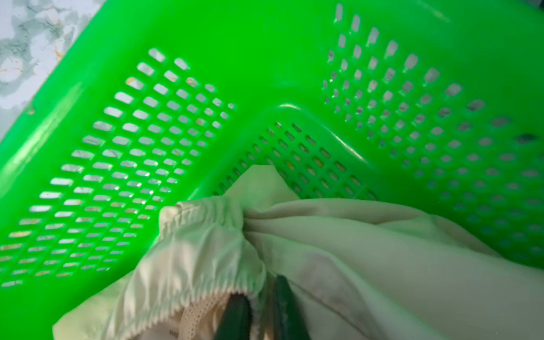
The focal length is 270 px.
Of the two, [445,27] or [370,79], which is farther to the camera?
[370,79]

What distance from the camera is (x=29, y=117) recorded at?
0.091m

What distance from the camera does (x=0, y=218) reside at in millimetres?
99

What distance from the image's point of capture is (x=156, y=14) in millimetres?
93

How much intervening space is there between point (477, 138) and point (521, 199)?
0.030m

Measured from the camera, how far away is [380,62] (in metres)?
0.106

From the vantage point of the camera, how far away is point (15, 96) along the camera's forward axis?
0.231 metres

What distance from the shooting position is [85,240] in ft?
0.449

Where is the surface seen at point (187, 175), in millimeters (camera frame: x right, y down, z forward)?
(-53, 3, 164)

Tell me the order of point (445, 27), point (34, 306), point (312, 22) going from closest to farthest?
point (445, 27), point (312, 22), point (34, 306)

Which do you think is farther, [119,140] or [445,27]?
[119,140]

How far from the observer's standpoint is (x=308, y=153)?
0.533ft

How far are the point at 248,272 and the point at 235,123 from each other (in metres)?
0.098

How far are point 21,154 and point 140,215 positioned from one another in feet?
0.236

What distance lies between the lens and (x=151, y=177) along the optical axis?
0.474ft

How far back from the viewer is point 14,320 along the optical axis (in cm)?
12.8

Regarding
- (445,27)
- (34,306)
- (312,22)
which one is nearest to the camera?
(445,27)

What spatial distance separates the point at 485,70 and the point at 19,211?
17.5cm

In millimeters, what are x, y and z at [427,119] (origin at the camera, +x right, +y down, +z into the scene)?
(63, -20, 112)

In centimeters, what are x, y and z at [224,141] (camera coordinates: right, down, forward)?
(-3.0, -1.8, 16.7)

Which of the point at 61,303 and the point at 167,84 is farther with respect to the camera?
the point at 61,303

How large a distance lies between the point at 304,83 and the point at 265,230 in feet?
0.254

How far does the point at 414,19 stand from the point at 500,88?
0.105 feet
